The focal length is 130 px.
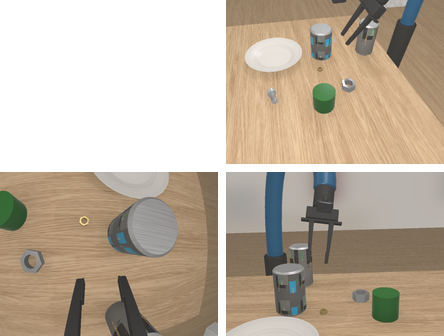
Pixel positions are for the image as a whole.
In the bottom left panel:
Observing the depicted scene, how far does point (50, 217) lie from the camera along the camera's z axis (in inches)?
8.33

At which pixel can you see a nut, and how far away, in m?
[86, 218], 0.219 m

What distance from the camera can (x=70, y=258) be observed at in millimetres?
225

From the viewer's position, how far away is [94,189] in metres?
0.23

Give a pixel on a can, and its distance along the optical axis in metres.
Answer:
(144,229), 0.135 metres

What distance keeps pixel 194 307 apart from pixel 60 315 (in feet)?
1.25

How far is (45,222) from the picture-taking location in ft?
0.69

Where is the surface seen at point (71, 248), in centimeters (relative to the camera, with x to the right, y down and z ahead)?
(-6.7, -0.9, 22.4)

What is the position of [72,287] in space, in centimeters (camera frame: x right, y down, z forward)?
(-6.8, 6.2, 22.8)

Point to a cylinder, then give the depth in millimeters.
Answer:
(5, 211), 141 millimeters

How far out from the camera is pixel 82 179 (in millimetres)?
220

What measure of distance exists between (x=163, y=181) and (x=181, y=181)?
0.09 m

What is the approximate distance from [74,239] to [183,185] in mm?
324

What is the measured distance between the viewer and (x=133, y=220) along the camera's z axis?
0.13 metres

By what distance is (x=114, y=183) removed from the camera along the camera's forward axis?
220 millimetres

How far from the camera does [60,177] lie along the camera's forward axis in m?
0.21

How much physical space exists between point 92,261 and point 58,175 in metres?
0.19
